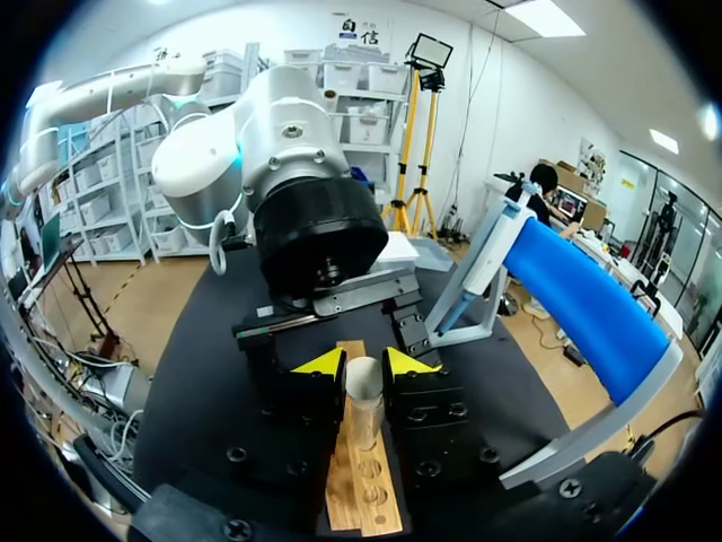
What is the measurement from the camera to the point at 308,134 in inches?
6.38

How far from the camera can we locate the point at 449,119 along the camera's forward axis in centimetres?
199.2

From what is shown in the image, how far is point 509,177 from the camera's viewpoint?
6.258ft

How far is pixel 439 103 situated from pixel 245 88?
177.1 centimetres

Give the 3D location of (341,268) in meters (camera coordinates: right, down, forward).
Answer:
(-0.013, 0.002, 0.122)

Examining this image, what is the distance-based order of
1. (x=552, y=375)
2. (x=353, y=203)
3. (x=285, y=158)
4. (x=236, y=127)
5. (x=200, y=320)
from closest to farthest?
(x=353, y=203), (x=285, y=158), (x=236, y=127), (x=200, y=320), (x=552, y=375)

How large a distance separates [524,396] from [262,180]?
469 millimetres

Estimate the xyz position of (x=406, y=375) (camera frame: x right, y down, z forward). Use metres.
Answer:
(0.020, 0.055, 0.108)

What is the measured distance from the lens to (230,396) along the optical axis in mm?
274

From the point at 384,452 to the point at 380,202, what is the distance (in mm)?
1836

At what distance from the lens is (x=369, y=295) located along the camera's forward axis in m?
0.156

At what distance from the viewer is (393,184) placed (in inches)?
86.39

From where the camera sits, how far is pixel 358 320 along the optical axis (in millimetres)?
444

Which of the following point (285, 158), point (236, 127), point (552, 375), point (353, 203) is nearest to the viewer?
point (353, 203)

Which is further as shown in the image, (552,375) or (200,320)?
(552,375)

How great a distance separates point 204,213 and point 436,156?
2.413 m

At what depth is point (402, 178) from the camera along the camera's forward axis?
5.429 feet

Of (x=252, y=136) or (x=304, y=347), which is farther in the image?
(x=304, y=347)

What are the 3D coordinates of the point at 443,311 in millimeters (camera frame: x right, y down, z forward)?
(120, 72, 348)

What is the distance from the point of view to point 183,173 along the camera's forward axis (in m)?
0.167

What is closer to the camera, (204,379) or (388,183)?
(204,379)

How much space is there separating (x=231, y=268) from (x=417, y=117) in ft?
7.035

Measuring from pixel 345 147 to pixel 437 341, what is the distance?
155.7 cm
